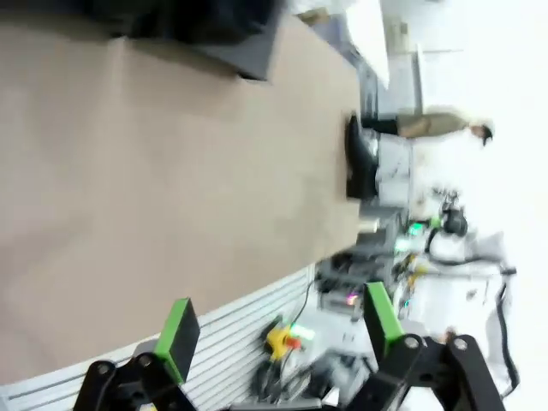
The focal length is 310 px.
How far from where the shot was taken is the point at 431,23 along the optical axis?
3.485 metres

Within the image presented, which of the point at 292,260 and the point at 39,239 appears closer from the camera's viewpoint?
the point at 39,239

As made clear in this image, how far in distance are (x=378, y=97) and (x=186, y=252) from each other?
14.234ft

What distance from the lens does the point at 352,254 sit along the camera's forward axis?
10.215 feet

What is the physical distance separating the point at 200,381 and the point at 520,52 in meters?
4.760

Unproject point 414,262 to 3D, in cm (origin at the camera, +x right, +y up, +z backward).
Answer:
(155.8, -57.6, -319.2)

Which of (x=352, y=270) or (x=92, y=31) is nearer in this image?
(x=92, y=31)

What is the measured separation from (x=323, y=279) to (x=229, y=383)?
244.5 cm

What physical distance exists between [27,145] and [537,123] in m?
4.596

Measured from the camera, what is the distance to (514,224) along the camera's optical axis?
318.4 cm

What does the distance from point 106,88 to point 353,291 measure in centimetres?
301.6

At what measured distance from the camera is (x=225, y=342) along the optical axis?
0.718 meters

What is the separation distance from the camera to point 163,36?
29.1 cm

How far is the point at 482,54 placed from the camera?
10.258ft

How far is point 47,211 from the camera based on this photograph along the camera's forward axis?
10.13 inches

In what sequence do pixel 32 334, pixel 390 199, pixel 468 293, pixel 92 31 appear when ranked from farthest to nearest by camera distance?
pixel 390 199, pixel 468 293, pixel 92 31, pixel 32 334

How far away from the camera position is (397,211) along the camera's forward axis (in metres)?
2.569

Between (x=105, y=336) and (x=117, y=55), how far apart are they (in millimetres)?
337

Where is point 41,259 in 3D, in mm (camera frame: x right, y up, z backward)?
(-238, -50, -252)

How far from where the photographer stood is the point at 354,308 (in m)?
2.831

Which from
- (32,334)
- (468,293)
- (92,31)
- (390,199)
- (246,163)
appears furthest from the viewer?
(390,199)

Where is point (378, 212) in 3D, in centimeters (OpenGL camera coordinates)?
(91.5, -1.9, -263.1)
